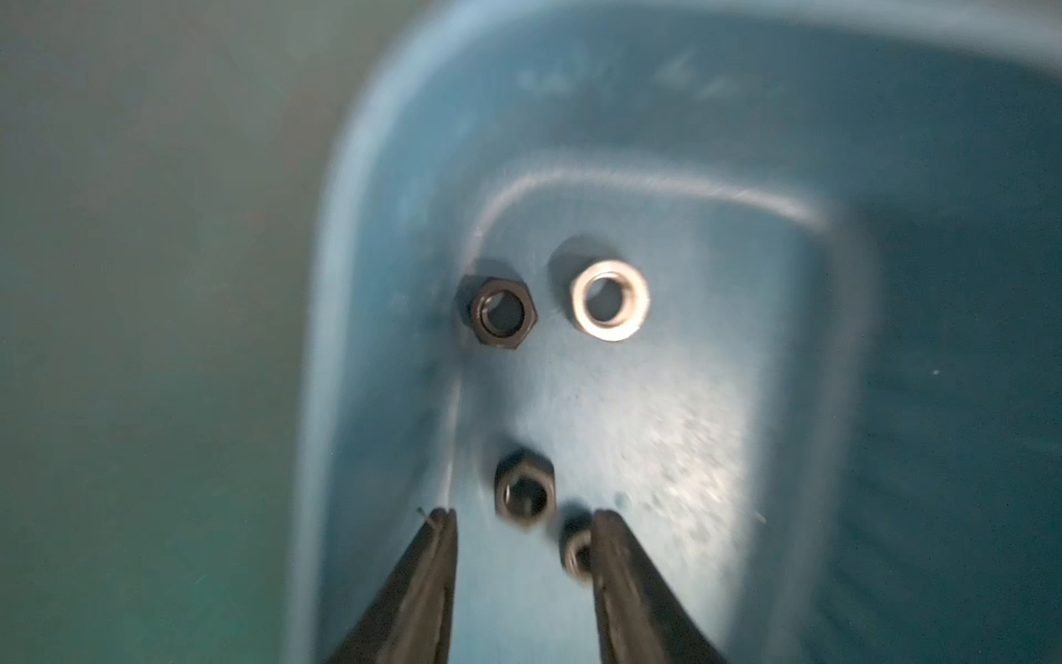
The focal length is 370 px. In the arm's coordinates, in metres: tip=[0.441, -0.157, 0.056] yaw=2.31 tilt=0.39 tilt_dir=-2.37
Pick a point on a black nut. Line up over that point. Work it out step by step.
Black nut: pixel (525, 497)
Where the gripper would land: (526, 474)
Error right in the image ≈ 0.000 m
Error up in the image ≈ -0.009 m
Image right, in the arm's axes = (cos(yaw), sin(yaw)) = (cos(2.31), sin(2.31)) = (-0.674, 0.739)
Image up, in the arm's axes = (-sin(yaw), cos(yaw)) = (-0.739, -0.674)
Move = error right · image right + error up · image up = 0.000 · (-0.674, 0.739) + (-0.009) · (-0.739, -0.674) = (0.007, 0.006) m
New position = tip + move = (0.441, -0.157) + (0.007, 0.006) = (0.448, -0.151) m
Length of the move = √(0.007² + 0.006²) = 0.009 m
Already lined up (within 0.02 m)? 0.009 < 0.02, so yes
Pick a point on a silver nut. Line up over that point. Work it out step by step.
Silver nut: pixel (611, 299)
Where the gripper would land: (526, 474)
Error right in the image ≈ 0.029 m
Error up in the image ≈ 0.055 m
Image right, in the arm's axes = (cos(yaw), sin(yaw)) = (cos(2.31), sin(2.31)) = (-0.674, 0.739)
Image up, in the arm's axes = (-sin(yaw), cos(yaw)) = (-0.739, -0.674)
Move = error right · image right + error up · image up = 0.029 · (-0.674, 0.739) + 0.055 · (-0.739, -0.674) = (-0.060, -0.016) m
New position = tip + move = (0.441, -0.157) + (-0.060, -0.016) = (0.381, -0.173) m
Length of the move = √((-0.060)² + (-0.016)²) = 0.062 m
Already lined up (within 0.02 m)? 0.062 ≥ 0.02, so no
